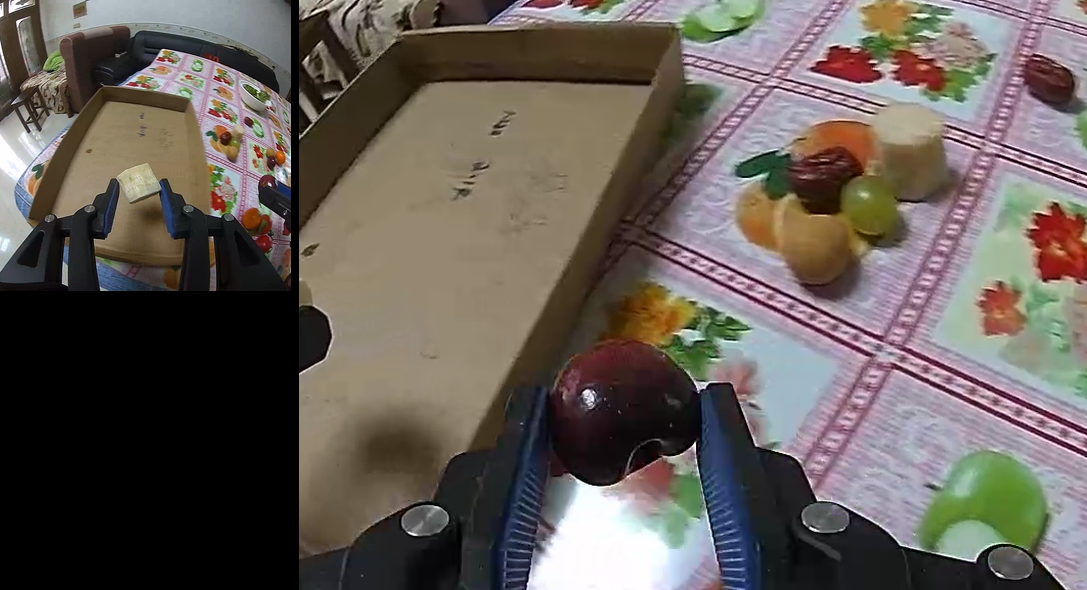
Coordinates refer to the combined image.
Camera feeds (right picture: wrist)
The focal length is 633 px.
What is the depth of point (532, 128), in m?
0.343
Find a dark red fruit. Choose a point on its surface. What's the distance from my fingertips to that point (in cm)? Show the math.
Where the fingertips would meet: at (622, 413), depth: about 12.9 cm
Dark red fruit: at (623, 405), depth: about 10.9 cm
Forward = object depth - fingertip depth = 10.9 - 12.9 = -2.0 cm
Right of the fingertips: about 0.0 cm
Down from the fingertips: about -0.7 cm
Distance = sqrt(forward^2 + right^2 + down^2) = sqrt((-2.0)^2 + 0.0^2 + (-0.7)^2) = 2.1 cm
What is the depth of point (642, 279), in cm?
26.1
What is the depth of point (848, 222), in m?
0.251
